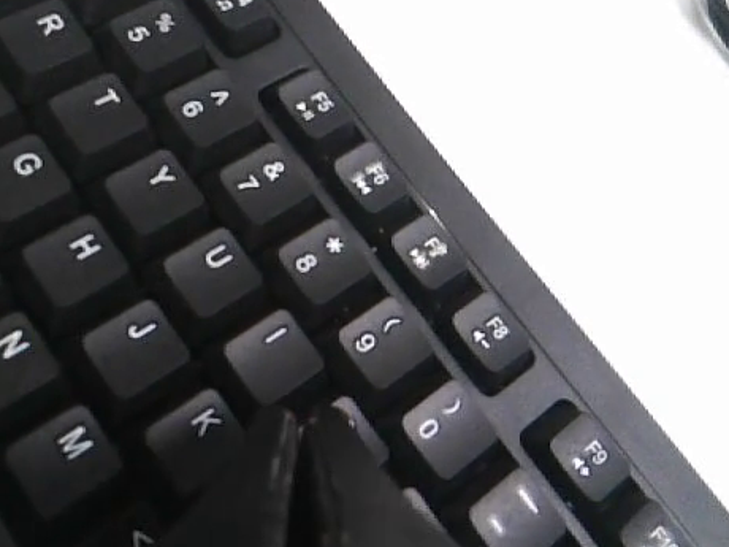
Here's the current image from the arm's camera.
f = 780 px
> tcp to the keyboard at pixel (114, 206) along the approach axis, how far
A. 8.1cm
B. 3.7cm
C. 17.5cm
B. 3.7cm
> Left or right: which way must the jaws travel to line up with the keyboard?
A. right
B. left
B. left
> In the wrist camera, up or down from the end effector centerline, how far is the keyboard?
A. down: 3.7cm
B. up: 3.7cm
B. up: 3.7cm
